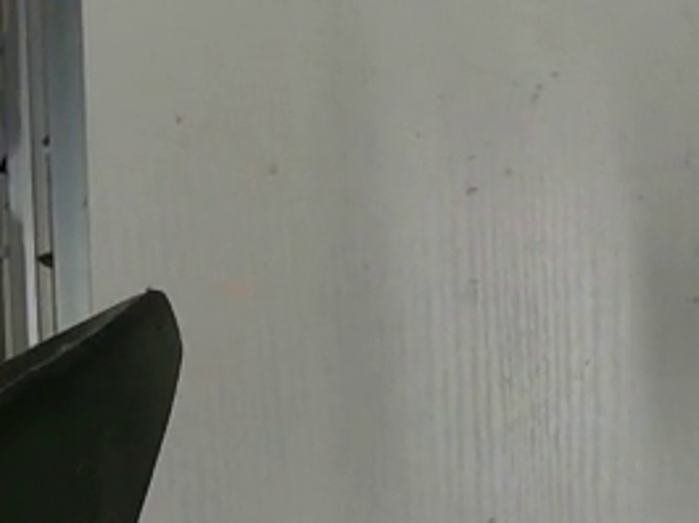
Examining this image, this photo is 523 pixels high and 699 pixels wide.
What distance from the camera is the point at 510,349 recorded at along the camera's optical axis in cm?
29.7

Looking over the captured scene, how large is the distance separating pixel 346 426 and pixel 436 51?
0.116 metres

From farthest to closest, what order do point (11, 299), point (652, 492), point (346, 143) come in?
point (11, 299) > point (346, 143) > point (652, 492)

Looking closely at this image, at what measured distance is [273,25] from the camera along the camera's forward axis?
12.98 inches

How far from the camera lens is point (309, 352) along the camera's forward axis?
1.060 feet

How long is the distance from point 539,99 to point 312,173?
0.245ft

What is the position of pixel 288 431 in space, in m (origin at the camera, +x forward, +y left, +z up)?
(0.326, 0.018, -0.052)

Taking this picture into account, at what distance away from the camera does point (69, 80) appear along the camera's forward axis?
0.367 metres

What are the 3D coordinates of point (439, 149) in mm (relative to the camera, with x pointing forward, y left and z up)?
(306, -27, 33)

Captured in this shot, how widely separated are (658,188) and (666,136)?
1.5 centimetres

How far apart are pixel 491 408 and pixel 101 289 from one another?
13.8 cm

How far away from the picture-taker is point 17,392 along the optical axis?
0.365 ft

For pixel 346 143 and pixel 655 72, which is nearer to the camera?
pixel 655 72

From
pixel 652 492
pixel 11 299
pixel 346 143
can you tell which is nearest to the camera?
pixel 652 492

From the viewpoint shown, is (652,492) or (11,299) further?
(11,299)

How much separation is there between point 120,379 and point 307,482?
7.72 inches

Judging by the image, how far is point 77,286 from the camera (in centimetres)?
36.3

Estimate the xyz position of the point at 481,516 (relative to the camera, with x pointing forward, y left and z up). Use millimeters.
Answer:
(300, -39, -73)

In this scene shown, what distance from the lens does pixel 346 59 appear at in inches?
12.55

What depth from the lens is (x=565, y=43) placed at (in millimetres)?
290

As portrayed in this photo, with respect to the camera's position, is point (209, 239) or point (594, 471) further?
point (209, 239)

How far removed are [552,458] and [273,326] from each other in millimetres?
96

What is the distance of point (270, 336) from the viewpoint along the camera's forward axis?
32.9 cm
